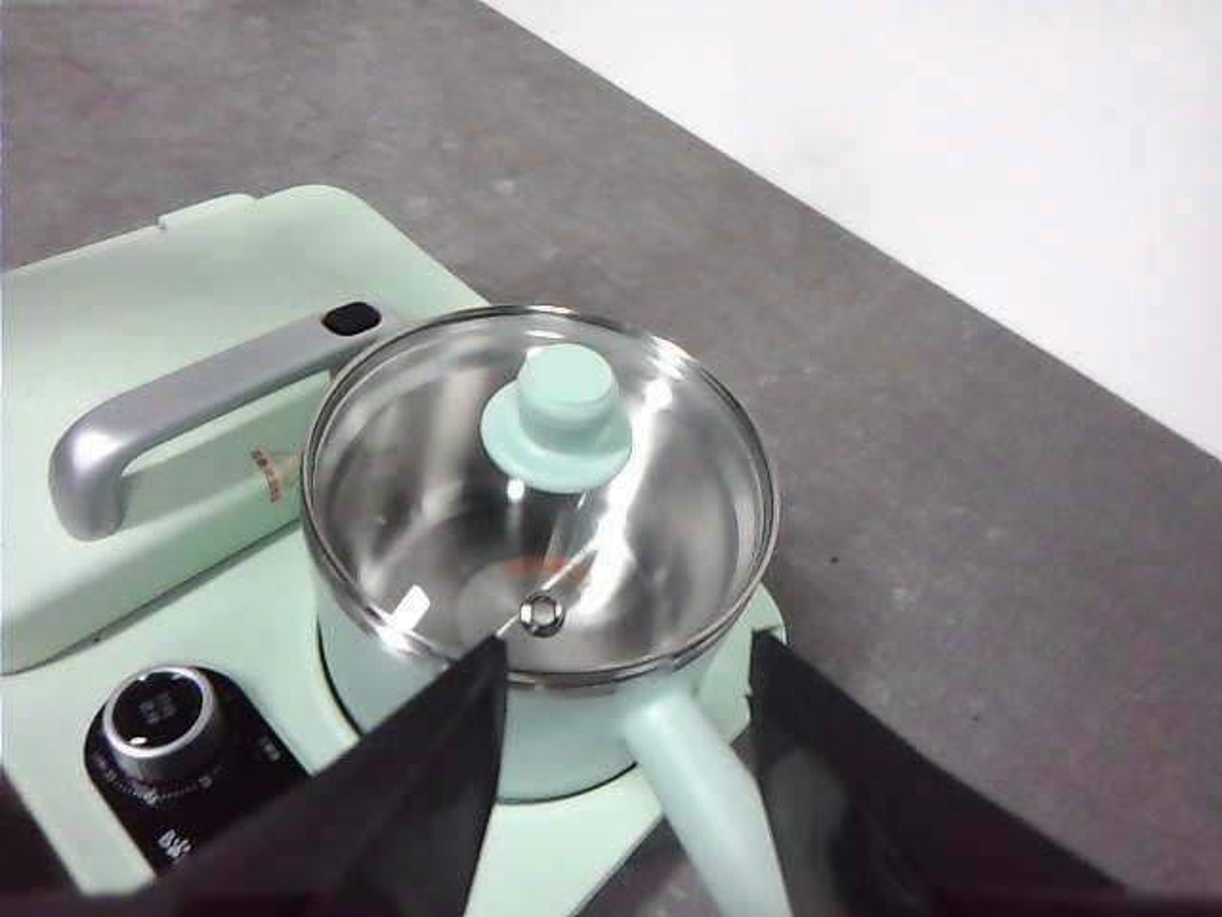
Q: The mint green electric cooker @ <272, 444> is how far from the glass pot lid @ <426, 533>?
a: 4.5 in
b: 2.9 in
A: b
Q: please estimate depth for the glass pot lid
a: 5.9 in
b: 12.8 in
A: b
